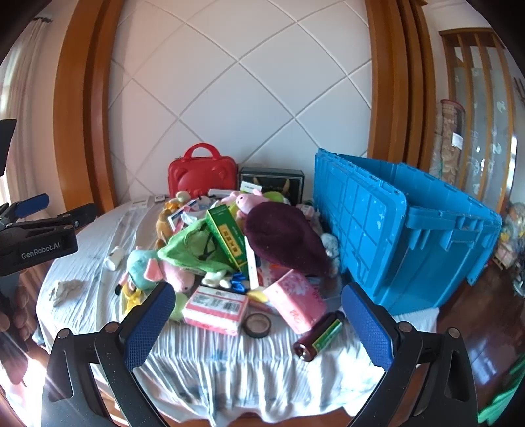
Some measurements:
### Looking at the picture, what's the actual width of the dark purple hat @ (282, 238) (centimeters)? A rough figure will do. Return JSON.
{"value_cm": 19}

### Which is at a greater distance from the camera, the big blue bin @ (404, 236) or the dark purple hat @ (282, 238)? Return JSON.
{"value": "dark purple hat"}

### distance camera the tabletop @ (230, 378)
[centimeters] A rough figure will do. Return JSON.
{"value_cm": 32}

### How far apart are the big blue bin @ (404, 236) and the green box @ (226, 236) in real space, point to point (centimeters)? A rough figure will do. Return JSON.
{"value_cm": 36}

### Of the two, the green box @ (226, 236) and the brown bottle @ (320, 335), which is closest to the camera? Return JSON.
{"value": "brown bottle"}

